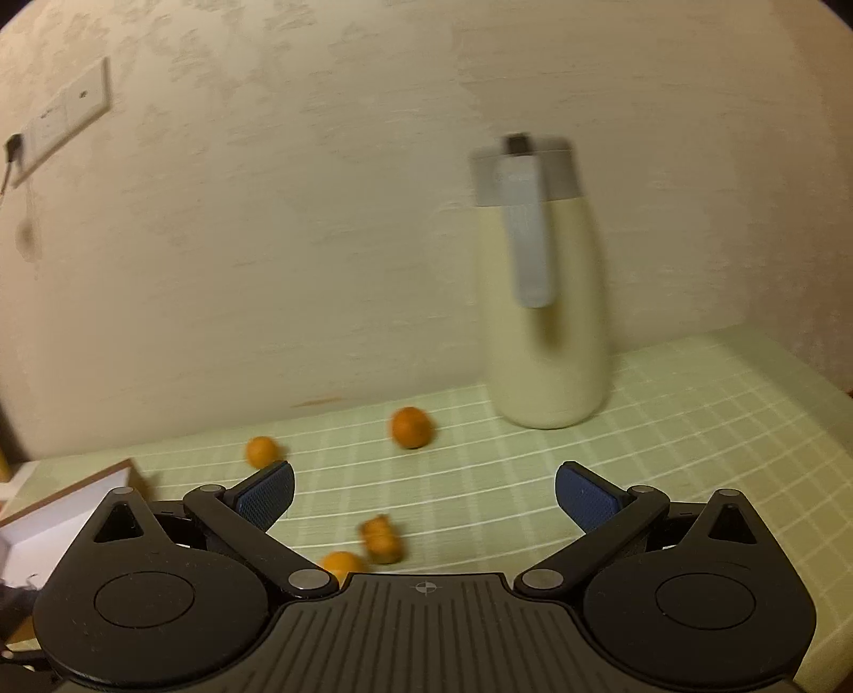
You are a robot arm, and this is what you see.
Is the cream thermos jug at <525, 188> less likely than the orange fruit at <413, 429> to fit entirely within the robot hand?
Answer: yes
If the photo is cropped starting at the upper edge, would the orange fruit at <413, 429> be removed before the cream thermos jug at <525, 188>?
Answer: no
